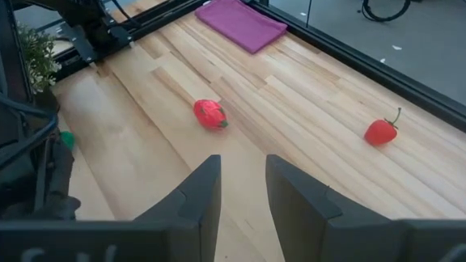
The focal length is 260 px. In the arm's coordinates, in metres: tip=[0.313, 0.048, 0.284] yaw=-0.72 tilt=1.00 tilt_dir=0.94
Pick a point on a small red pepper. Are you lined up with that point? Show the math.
Small red pepper: pixel (381, 133)
Spot straight below the gripper: below the image
Gap right in the image ~ 0.211 m
Gap up in the image ~ 0.184 m
Image right, in the arm's axes = (cos(yaw), sin(yaw)) = (cos(-0.72), sin(-0.72)) = (0.752, -0.659)
Image up, in the arm's axes = (-sin(yaw), cos(yaw)) = (0.659, 0.752)
Move = gap right * image right + gap up * image up = 0.211 * (0.752, -0.659) + 0.184 * (0.659, 0.752) = (0.280, -0.001) m
Target = tip + move = (0.313, 0.048) + (0.280, -0.001) = (0.593, 0.047) m
Distance to move = sqrt(0.280**2 + (-0.001)**2) = 0.280 m
Lined up (within 0.02 m)? 0.280 >= 0.02, so no
